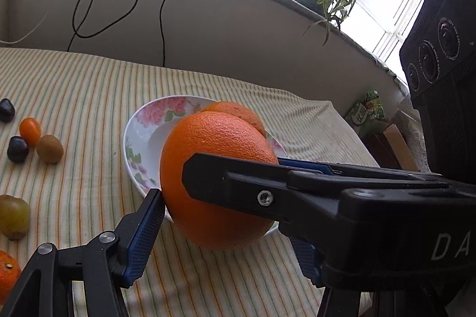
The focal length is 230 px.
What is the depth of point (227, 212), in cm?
9.0
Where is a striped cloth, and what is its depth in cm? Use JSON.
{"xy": [199, 306], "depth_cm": 13.0}
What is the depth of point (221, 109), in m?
0.221
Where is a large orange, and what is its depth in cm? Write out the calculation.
Pixel: (228, 105)
Opposite edges: (212, 103), (262, 125)
Size in the image = √((262 - 212)² + (125 - 103)²) = 55 px
Real size ≈ 5.5 cm
Distance = focal length · real size / size in the image = 230 · 5.5 / 55 = 23.0 cm
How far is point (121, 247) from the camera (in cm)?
6.7
